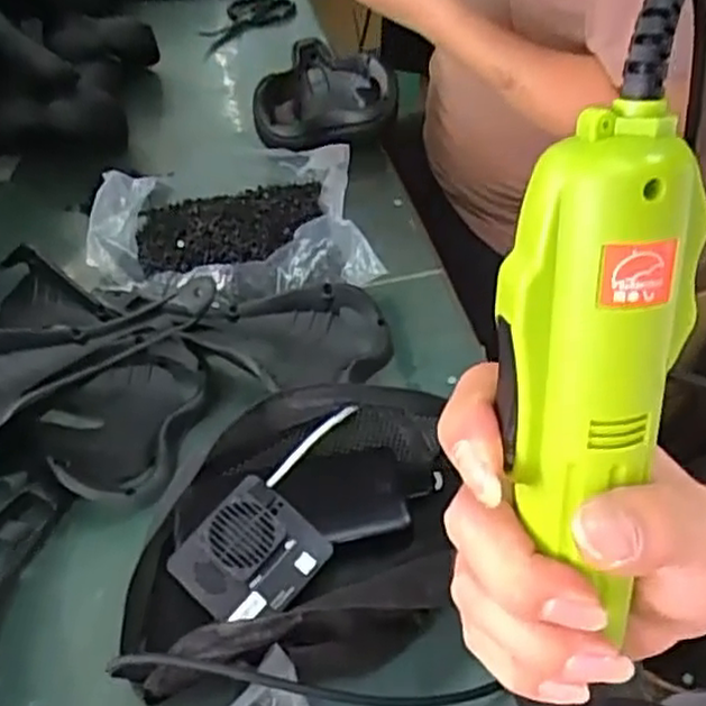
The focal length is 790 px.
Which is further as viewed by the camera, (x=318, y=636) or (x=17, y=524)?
(x=17, y=524)

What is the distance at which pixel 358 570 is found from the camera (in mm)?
511

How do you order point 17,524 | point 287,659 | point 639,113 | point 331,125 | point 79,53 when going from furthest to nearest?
point 79,53 > point 331,125 > point 17,524 > point 287,659 > point 639,113

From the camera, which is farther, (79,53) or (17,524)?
(79,53)

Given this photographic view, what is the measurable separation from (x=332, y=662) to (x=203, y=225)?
17.45 inches

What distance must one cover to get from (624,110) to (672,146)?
0.02 metres

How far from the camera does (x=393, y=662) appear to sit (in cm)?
46.5

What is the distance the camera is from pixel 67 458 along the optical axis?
1.854 feet

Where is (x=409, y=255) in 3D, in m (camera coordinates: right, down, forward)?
(0.053, -0.091, 0.749)

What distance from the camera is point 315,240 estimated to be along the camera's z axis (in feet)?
2.35

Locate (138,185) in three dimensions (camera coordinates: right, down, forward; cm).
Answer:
(-20.8, -16.2, 77.3)

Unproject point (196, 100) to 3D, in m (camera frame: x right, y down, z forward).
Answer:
(-0.223, -0.360, 1.144)

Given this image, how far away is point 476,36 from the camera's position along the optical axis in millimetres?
740

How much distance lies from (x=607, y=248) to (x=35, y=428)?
1.716 feet

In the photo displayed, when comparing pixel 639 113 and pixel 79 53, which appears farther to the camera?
pixel 79 53

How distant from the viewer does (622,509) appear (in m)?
0.22

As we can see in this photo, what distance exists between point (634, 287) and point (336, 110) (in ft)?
2.36

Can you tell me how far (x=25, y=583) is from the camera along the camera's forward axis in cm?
53.9

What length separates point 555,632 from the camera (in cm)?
24.8

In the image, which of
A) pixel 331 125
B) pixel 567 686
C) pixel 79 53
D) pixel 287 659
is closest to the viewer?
pixel 567 686

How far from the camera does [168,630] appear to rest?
48.4 cm

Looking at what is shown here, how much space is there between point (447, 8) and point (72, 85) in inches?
16.86

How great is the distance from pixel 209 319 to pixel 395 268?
177 mm
